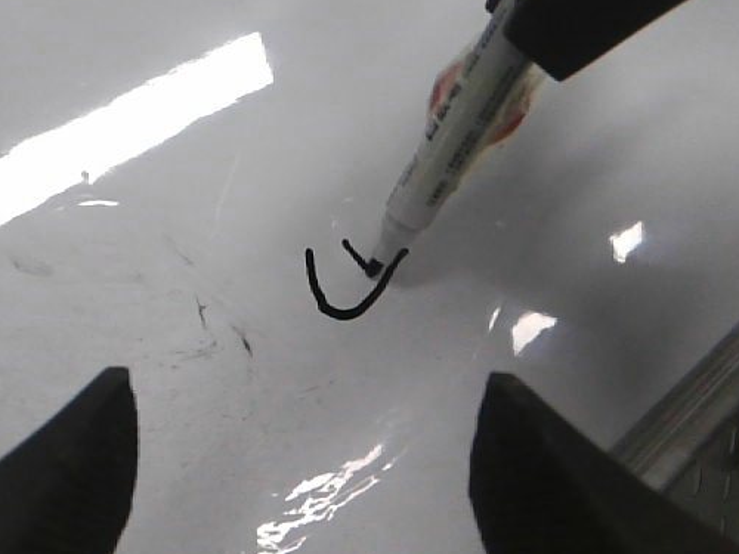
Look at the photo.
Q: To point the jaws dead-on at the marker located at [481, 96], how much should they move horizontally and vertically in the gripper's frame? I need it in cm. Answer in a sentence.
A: Aligning the claw with the marker located at [481, 96] in the gripper's own frame takes 4.9 centimeters to the right and 3.2 centimeters up.
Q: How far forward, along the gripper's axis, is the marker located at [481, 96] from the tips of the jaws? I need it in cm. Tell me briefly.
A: Approx. 9.8 centimeters.
